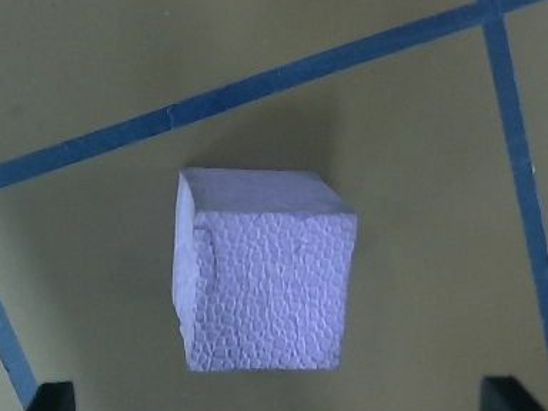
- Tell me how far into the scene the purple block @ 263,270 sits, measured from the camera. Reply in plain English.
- Looks like 226 mm.
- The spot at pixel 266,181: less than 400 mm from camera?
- Yes.
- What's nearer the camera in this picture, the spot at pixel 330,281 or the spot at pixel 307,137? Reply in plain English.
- Pretty sure it's the spot at pixel 330,281.
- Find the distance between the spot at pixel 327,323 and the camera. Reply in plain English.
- 236 mm from the camera.
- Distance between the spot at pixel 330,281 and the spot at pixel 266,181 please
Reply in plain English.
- They're about 50 mm apart.
